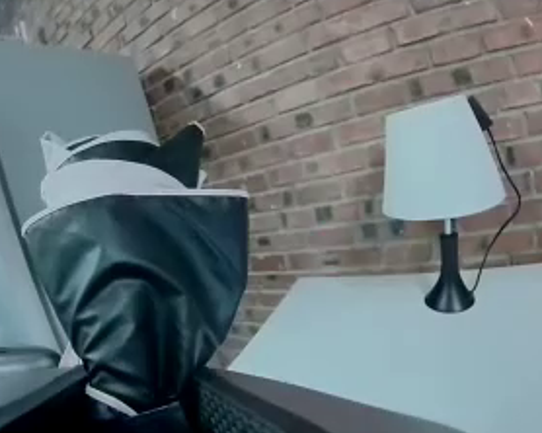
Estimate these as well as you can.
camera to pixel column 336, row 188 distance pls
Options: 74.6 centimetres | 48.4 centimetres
74.6 centimetres
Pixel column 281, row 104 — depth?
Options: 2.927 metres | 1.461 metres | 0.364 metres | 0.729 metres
0.729 metres
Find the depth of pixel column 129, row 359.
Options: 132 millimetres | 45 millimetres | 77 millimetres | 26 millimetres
77 millimetres
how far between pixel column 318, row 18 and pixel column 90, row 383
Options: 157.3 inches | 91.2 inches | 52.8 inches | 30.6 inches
30.6 inches
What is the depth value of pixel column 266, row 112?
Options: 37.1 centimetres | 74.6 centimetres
74.6 centimetres
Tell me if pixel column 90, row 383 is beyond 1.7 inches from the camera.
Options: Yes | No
Yes
